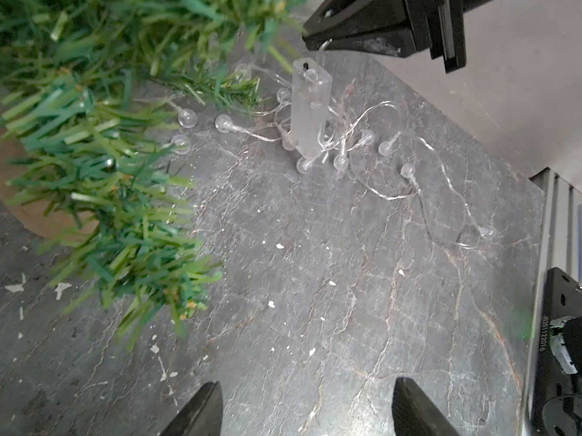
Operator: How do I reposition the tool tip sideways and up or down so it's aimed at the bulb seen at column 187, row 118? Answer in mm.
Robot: Left 123 mm; up 56 mm
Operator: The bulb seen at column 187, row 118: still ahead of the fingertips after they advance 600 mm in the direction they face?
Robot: No
